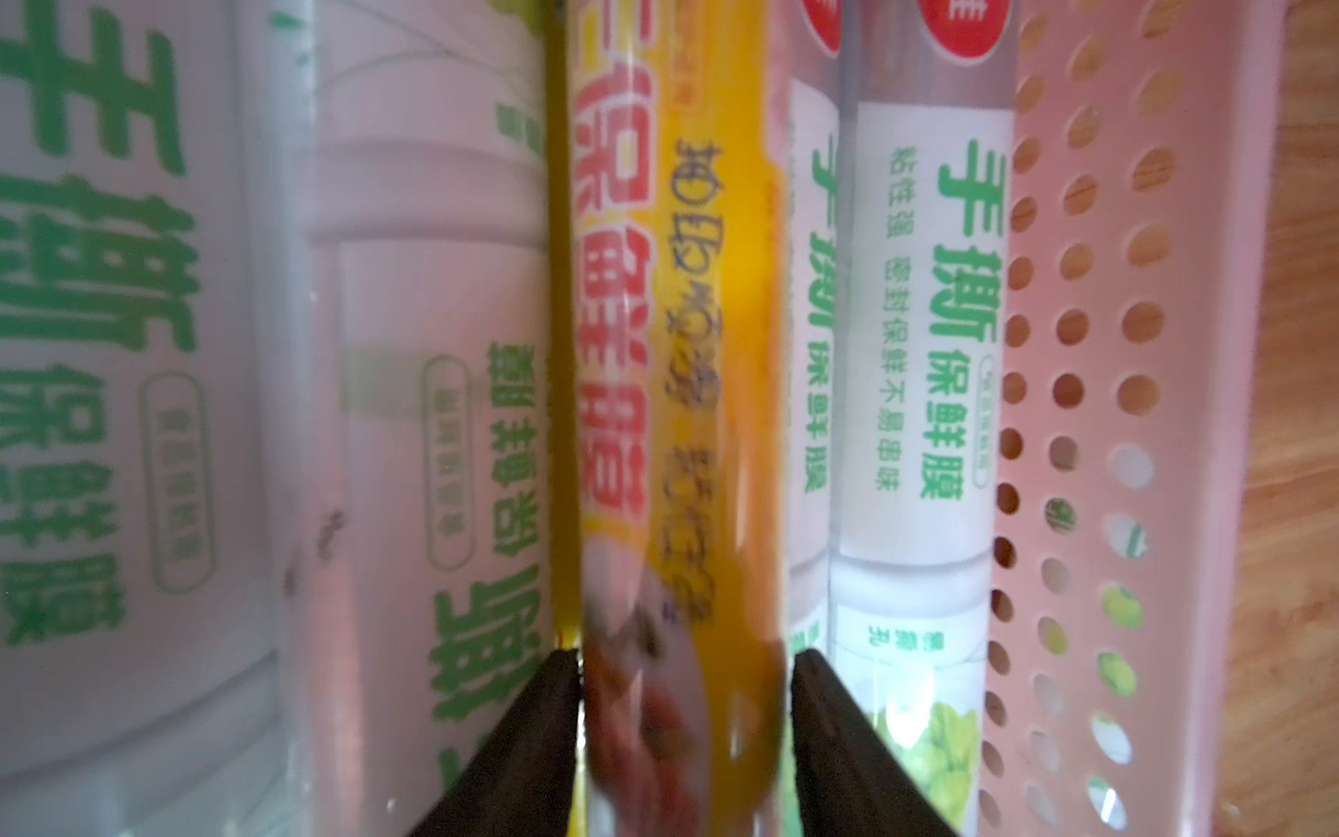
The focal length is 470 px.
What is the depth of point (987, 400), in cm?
11.8
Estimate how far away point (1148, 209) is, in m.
0.10
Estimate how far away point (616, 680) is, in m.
0.08
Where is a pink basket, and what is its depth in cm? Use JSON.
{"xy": [1146, 82], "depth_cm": 9.8}
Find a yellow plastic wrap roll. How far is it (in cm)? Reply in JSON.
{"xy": [676, 71], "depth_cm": 6.5}
